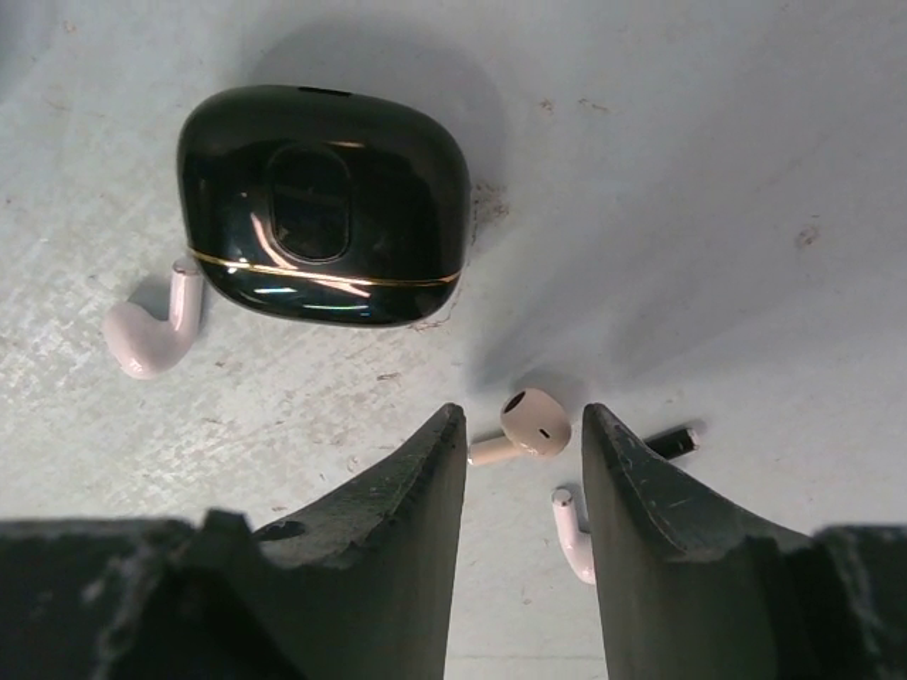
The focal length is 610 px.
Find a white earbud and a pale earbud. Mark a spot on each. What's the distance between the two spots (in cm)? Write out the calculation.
White earbud: pixel (574, 539), depth ~ 18.0 cm
Pale earbud: pixel (537, 428), depth ~ 15.2 cm
Offset in the image plane ~ 3.8 cm
Depth offset = 18.0 - 15.2 = 2.8 cm
Distance = sqrt(offset in the image plane**2 + depth offset**2) = sqrt(3.8**2 + 2.8**2) = 4.7 cm
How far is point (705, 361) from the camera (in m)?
0.152
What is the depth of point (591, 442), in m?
0.130
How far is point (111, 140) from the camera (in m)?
0.122
